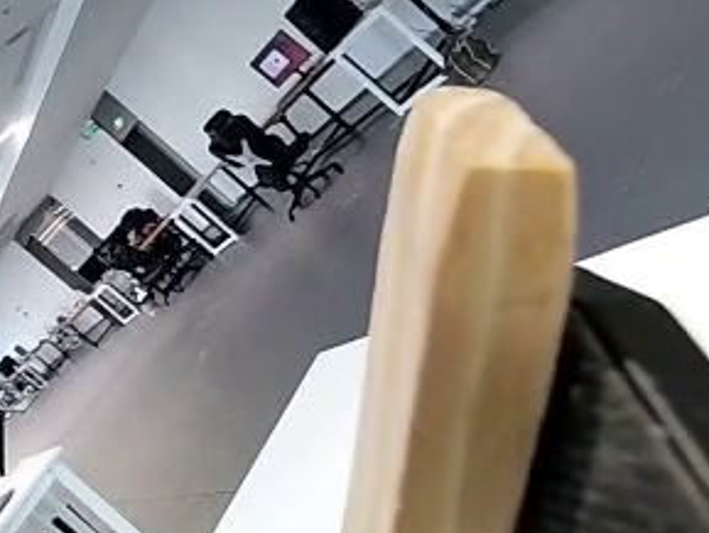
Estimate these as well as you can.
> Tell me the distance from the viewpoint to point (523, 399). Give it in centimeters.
7.4cm.
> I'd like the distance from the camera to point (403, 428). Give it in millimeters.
76mm.
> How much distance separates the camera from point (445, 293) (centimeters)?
7.0cm.
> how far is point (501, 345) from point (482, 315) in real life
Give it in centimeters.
0.4cm.
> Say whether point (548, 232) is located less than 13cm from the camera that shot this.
Yes.
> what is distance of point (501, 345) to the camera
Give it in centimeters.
7.2cm.
